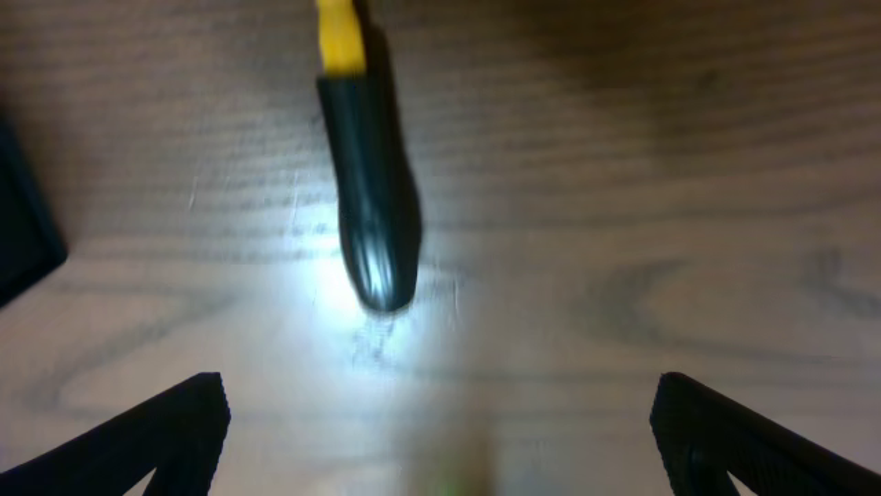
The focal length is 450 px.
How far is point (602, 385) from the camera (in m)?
0.186
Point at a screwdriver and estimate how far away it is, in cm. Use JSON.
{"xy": [380, 263], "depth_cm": 13.5}
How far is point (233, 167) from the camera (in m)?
0.142
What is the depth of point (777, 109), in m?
0.135
